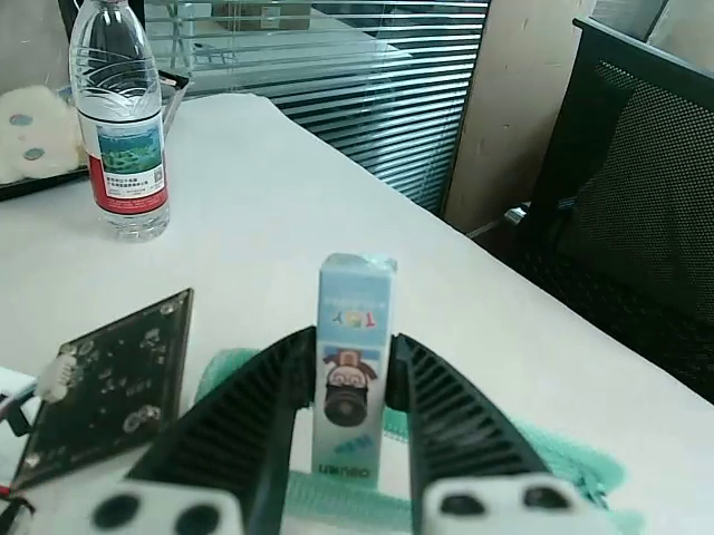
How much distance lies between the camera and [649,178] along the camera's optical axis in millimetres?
618

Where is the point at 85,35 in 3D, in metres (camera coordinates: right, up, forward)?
(-0.184, 0.152, 0.328)

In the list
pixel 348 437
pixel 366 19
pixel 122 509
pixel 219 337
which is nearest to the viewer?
pixel 122 509

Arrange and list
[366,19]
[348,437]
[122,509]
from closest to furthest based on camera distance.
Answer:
[122,509]
[348,437]
[366,19]

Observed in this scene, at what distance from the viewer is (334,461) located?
13.6 centimetres

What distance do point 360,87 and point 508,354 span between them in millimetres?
677

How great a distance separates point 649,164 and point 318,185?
15.92 inches

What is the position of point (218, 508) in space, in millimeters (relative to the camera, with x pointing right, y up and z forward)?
(-22, -35, 74)

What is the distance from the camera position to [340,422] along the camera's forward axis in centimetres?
13.3

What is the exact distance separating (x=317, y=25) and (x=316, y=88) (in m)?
0.102

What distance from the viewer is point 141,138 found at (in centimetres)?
37.1

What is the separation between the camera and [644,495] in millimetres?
361

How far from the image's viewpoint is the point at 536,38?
105.6 cm

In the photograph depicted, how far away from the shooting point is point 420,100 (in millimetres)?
1096

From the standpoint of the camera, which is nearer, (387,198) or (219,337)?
(219,337)

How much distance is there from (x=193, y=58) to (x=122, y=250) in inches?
14.75

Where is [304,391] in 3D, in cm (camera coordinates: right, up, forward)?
(-1.6, -3.0, 12.4)

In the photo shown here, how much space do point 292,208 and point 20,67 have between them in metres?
0.262

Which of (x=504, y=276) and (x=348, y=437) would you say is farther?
(x=504, y=276)

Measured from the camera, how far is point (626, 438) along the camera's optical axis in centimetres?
39.8

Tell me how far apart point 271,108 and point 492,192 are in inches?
28.02

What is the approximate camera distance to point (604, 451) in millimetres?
383
